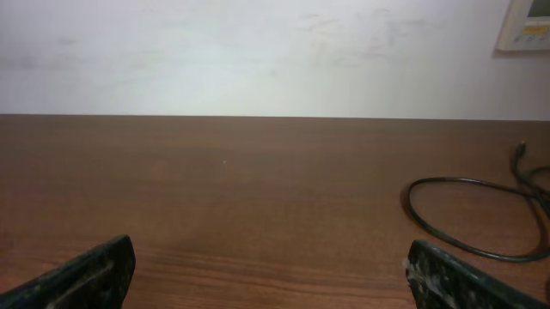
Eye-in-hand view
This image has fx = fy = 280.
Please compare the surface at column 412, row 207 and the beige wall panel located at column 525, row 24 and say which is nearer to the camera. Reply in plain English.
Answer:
Should be the surface at column 412, row 207.
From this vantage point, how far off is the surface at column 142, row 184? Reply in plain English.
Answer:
16.8 inches, roughly.
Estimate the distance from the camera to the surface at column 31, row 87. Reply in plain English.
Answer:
26.5 inches, roughly.
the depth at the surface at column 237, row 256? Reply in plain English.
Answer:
About 11.9 inches from the camera.
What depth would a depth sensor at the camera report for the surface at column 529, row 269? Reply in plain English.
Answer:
10.8 inches.
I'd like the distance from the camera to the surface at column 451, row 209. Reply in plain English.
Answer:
I'd estimate 14.0 inches.
